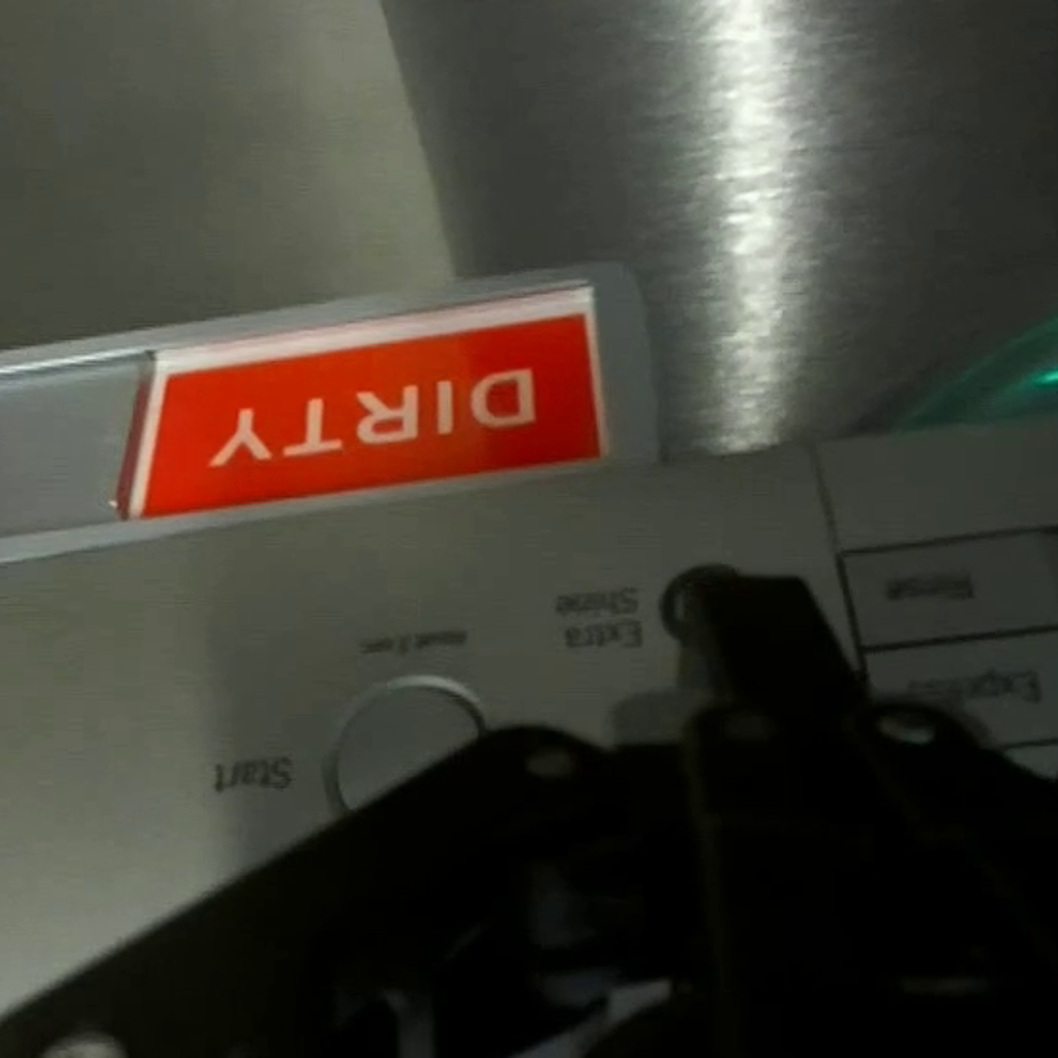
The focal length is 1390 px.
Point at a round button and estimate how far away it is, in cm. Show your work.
Location: (415, 720)
Edge pixels: (327, 771), (465, 691)
Span in the image = √((465 − 327)² + (771 − 691)²) = 160 px
True span ≈ 2.1 cm
Depth = focal length × true span ÷ span in the image = 1390 × 2.1 ÷ 160 = 18.2 cm
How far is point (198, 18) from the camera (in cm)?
34.4
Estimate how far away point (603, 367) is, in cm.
22.9
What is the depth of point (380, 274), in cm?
26.6
